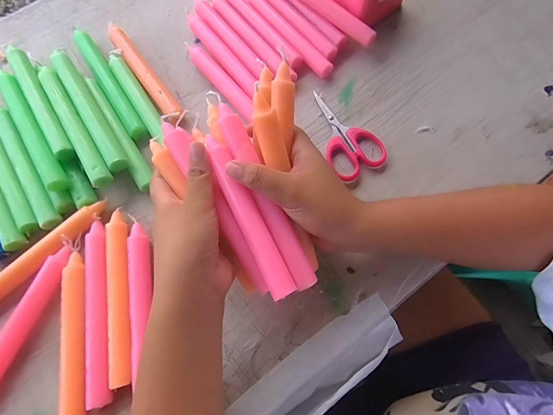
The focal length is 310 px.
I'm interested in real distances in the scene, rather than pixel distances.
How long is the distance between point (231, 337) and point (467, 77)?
38.2 cm

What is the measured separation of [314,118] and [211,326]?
0.789ft

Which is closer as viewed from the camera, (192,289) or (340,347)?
(192,289)

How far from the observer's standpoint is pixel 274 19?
385 millimetres

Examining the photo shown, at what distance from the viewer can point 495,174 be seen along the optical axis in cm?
30.9

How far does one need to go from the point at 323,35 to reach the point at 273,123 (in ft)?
0.642

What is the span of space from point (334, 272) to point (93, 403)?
23.4 centimetres

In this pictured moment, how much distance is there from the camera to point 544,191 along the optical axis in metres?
0.249

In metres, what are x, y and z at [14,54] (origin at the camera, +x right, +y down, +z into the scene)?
(-0.293, -0.173, 0.387)

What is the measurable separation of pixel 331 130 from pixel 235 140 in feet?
0.422

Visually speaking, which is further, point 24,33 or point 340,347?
point 24,33

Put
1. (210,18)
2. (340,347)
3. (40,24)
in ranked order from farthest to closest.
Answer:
(40,24), (210,18), (340,347)

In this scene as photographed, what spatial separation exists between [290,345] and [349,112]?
0.255 m

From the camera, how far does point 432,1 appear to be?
37.9 centimetres

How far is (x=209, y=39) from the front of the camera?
15.16 inches

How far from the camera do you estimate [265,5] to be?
391 mm

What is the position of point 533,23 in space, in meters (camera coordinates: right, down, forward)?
(0.314, -0.224, 0.350)

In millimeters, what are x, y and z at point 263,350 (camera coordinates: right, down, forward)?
(-11, 132, 292)

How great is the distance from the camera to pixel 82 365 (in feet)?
0.959

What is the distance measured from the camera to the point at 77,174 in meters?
0.349

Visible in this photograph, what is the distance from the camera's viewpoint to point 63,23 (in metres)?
0.436

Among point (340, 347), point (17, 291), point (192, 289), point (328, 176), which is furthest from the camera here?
point (17, 291)
